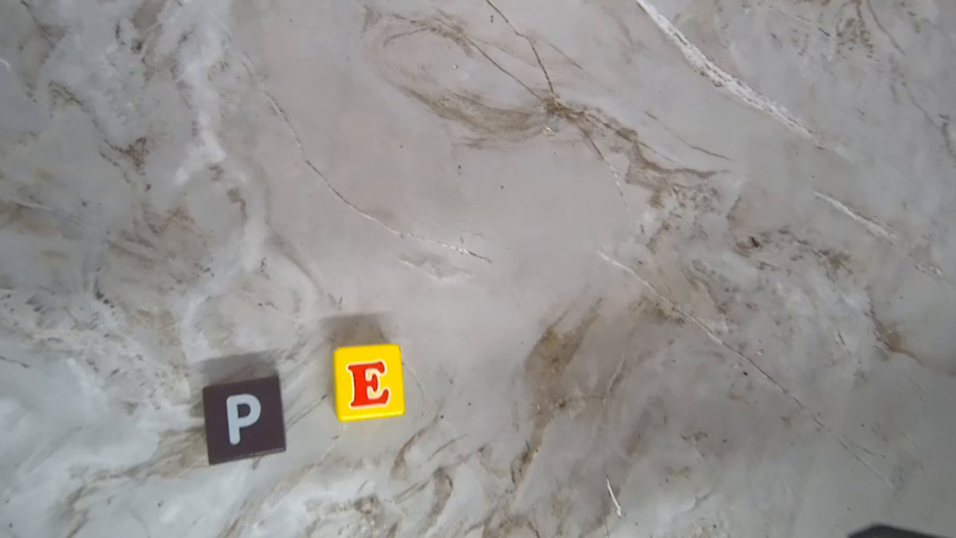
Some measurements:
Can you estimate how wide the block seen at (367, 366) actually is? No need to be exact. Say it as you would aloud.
Three centimetres

